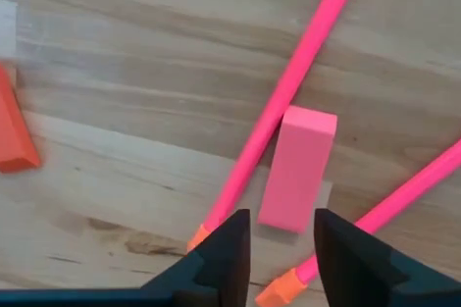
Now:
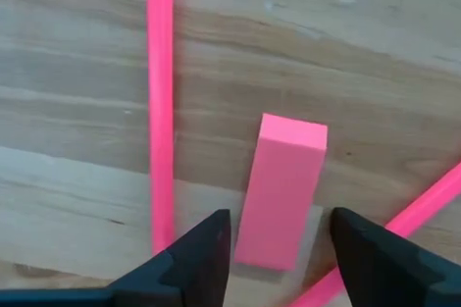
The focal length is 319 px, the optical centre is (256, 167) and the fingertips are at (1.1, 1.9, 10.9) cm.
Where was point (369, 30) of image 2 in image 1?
[373, 40]
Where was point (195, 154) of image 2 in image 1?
[233, 136]
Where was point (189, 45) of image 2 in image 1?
[232, 50]
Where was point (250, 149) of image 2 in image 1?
[275, 133]
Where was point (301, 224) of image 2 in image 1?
[313, 196]
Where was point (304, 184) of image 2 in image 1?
[316, 164]
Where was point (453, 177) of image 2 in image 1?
[440, 162]
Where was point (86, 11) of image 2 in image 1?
[157, 24]
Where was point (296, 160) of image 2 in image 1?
[311, 141]
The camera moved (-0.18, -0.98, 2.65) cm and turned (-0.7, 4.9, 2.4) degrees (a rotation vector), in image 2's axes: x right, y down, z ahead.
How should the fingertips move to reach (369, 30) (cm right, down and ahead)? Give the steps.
Same point in image 1: (373, 40)
Lens distortion: small
With the camera's turn undone = (373, 40) rotated by (0.7, -4.9, -2.4) degrees = (338, 35)
Parallax in x = 338 - 369 = -31 px
Pixels from centre = 338 - 256 = 82 px
Depth = (focal length * move right - pixels from centre * move ahead) / parallax = (319 * (-0.18) - 82 * 2.65) / (-31) = (-57.42 - 217.3) / (-31) = -274.72 / (-31) = 8.9 cm
Right of the camera = (x - centre x) * depth / focal length = (369 - 256) * 8.9 / 319 = 3.2 cm
Down from the camera = (y - centre y) * depth / focal length = (30 - 167) * 8.9 / 319 = -3.8 cm
From the fingertips = (right, down, depth) - fingertips = (3.2, -3.8, 8.9) - (1.1, 1.9, 10.9) = (2.1, -5.7, -2.0) cm
Between the fingers? no
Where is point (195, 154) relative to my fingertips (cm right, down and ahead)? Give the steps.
Same point in image 1: (233, 136)
Lens distortion: small
With the camera's turn undone = (233, 136) rotated by (0.7, -4.9, -2.4) degrees = (204, 133)
Parallax in y = 133 - 154 = -21 px
Pixels from centre = 133 - 167 = -34 px
Depth = (focal length * move down - pixels from centre * move ahead) / parallax = (319 * (-0.98) - (-34) * 2.65) / (-21) = (-312.62 - (-90.1)) / (-21) = -222.52 / (-21) = 10.6 cm
Right of the camera = (x - centre x) * depth / focal length = (195 - 256) * 10.6 / 319 = -2.0 cm
Down from the camera = (y - centre y) * depth / focal length = (154 - 167) * 10.6 / 319 = -0.4 cm
From the fingertips = (right, down, depth) - fingertips = (-2.0, -0.4, 10.6) - (1.1, 1.9, 10.9) = (-3.1, -2.3, -0.3) cm
Between the fingers? no
